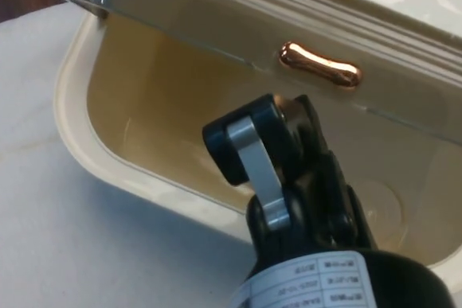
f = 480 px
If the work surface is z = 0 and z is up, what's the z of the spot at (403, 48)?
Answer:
23.9 centimeters.
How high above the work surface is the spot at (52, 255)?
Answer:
0.0 centimeters.
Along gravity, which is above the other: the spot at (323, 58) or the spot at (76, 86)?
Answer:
The spot at (323, 58).
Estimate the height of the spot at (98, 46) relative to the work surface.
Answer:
13.3 centimeters.
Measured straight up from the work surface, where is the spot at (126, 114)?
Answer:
2.1 centimeters.
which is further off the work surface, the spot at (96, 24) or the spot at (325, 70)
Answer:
The spot at (325, 70).
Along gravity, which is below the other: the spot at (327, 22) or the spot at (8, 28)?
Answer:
The spot at (8, 28).
